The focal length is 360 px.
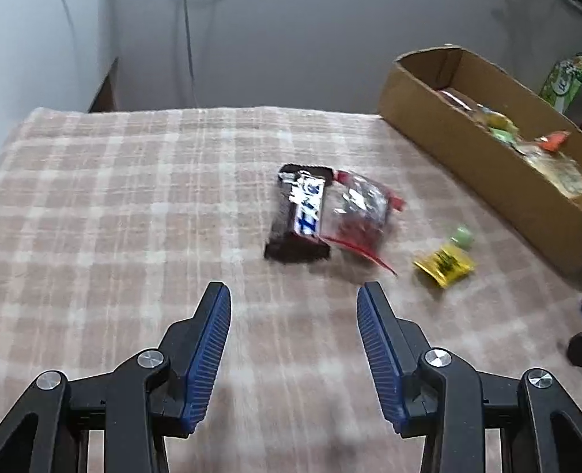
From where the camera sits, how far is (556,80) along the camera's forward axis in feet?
2.32

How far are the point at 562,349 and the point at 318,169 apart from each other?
235 millimetres

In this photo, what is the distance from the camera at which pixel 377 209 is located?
8.39 inches

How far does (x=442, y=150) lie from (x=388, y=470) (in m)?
0.26

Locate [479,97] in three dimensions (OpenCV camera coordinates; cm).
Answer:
(23.6, -16.8, 37.3)

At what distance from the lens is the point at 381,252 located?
0.23m

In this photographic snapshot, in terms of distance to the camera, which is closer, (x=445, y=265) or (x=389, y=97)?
(x=445, y=265)

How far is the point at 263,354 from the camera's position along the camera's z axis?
18.3 cm

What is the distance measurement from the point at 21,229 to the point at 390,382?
24.8 centimetres

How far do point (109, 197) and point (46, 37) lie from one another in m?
0.26

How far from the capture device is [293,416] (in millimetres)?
164

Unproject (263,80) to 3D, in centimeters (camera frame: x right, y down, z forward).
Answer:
(-5.8, -32.3, 68.6)

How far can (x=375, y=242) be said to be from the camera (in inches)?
8.58

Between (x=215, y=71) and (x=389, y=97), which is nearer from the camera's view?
(x=389, y=97)

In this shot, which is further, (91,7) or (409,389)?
(91,7)

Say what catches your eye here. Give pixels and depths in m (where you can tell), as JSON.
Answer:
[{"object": "clear red-edged pack", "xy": [362, 218]}, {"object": "chocolate bar", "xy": [299, 216], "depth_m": 0.218}]

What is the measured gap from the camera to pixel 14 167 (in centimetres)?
22.4

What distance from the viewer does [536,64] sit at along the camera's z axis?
0.70 metres
